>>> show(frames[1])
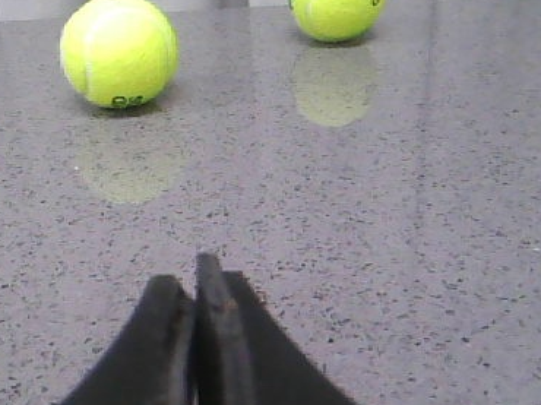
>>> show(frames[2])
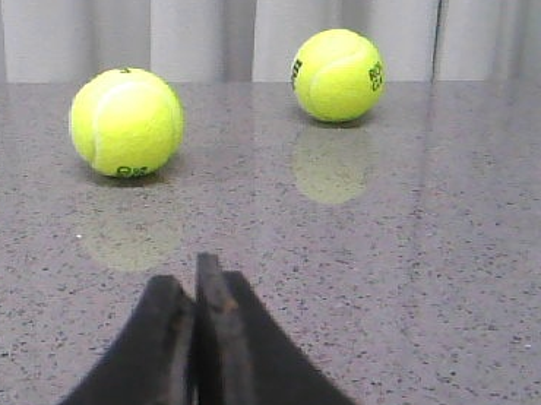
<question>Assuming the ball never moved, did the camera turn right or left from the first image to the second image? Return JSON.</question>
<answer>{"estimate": "left"}</answer>
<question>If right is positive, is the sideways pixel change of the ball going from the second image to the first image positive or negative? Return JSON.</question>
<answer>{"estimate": "negative"}</answer>
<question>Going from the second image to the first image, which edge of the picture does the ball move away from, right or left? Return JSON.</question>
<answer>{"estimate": "right"}</answer>
